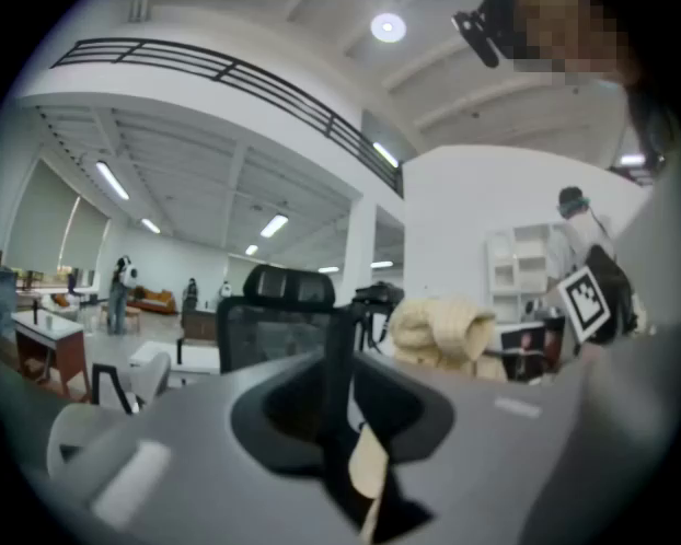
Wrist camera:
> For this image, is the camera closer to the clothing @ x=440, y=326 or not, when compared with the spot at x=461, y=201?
yes
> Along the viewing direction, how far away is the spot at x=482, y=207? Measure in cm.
about 168.5 cm
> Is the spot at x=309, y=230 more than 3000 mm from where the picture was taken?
yes
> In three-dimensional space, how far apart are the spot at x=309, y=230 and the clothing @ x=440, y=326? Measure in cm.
about 379.2 cm
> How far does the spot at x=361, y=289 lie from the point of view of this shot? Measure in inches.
about 43.3 in
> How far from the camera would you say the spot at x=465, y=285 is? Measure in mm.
about 1757 mm
